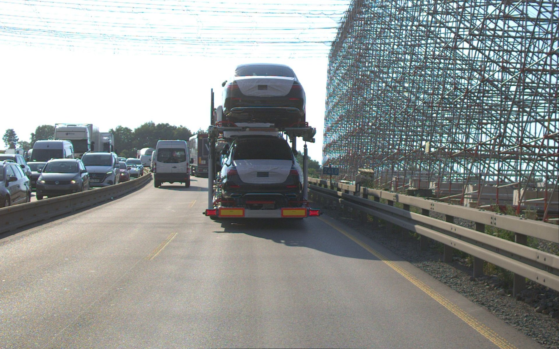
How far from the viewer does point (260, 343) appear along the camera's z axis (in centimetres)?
835

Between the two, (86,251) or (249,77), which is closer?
(86,251)

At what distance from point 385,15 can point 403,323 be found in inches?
2472

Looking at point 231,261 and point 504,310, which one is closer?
point 504,310

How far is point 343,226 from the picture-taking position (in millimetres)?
23418

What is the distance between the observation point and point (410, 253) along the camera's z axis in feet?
55.2

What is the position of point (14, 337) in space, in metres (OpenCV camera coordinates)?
(-2.24, 1.41, 8.50)

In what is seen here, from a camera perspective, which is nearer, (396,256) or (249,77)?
(396,256)

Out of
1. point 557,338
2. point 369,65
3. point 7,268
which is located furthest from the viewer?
point 369,65

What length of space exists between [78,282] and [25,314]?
8.16 ft

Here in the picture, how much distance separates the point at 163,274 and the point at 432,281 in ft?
11.7

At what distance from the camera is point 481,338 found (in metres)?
8.63

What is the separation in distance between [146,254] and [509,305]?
23.4 ft

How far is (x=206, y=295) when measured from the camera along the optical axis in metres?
11.5

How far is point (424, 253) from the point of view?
54.7 ft

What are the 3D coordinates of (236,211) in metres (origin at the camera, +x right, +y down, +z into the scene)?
(-0.89, 0.88, 21.63)

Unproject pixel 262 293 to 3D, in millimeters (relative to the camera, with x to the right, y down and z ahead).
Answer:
(-178, 1408, 11488)

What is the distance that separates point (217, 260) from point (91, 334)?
6579mm

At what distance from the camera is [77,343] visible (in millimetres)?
8318

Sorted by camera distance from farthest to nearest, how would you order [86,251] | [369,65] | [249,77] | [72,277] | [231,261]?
[369,65] > [249,77] > [86,251] > [231,261] > [72,277]

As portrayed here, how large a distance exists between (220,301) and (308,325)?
6.11 feet

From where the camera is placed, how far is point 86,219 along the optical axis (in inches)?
991

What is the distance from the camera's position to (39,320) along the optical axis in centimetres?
940
